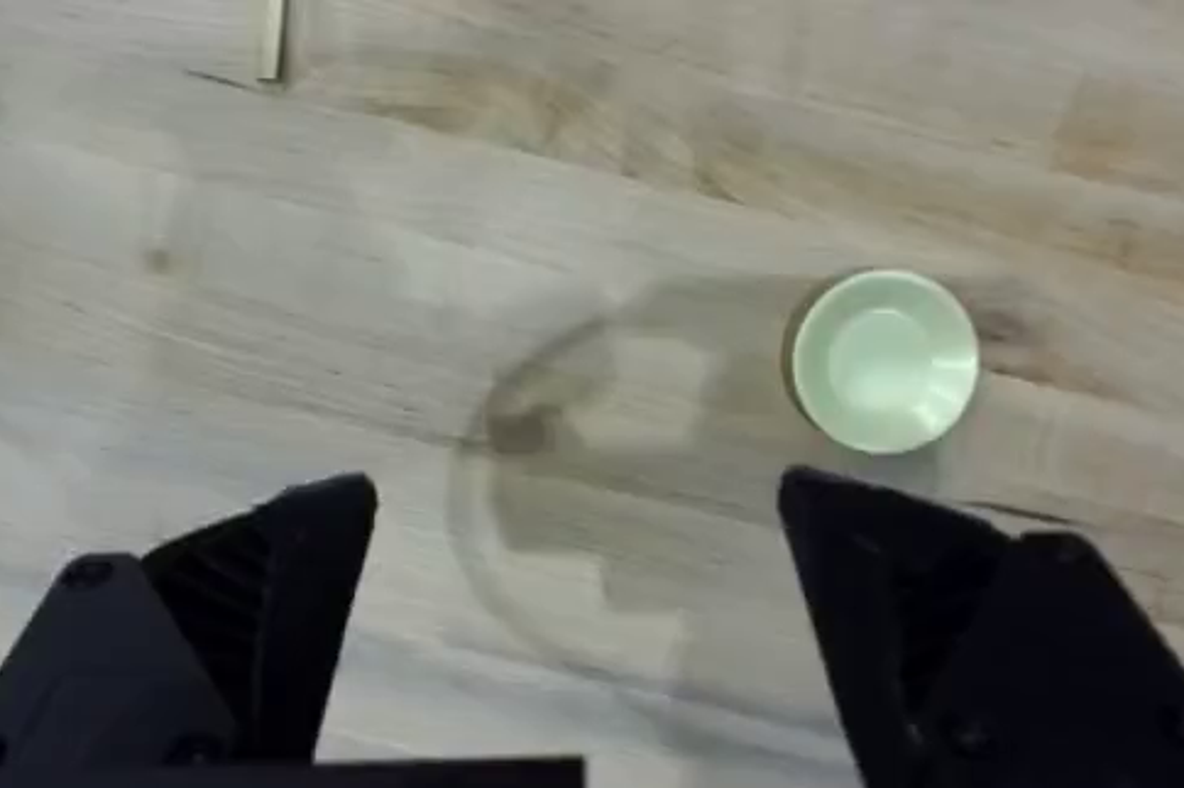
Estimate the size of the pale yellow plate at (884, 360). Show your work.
Physical span ≈ 8.4 cm
Opposite edges: (784, 362), (979, 362)
Span in the image = 979 − 784 = 195 px
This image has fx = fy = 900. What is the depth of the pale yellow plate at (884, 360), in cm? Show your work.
Depth = focal length × physical span / span in the image = 900 × 8.4 / 195 = 38.8 cm
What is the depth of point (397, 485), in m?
0.410
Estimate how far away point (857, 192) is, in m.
0.392
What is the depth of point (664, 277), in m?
0.398
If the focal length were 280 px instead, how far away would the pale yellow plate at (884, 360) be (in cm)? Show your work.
Depth = focal length × physical span / span in the image = 280 × 8.4 / 195 = 12.1 cm
